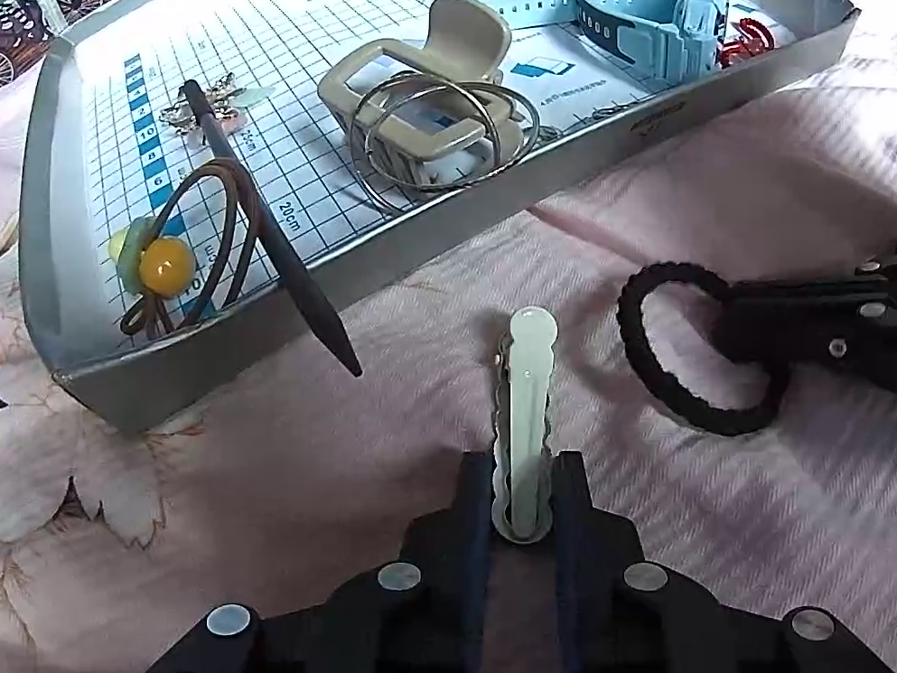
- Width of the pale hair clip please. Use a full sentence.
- Edge to edge, the pale hair clip spans 1.3cm.
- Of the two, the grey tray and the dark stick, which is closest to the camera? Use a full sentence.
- Of the grey tray and the dark stick, the one in front from the camera's view is the dark stick.
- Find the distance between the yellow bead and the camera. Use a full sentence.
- Looking through the camera, the yellow bead is about 13.6cm away.
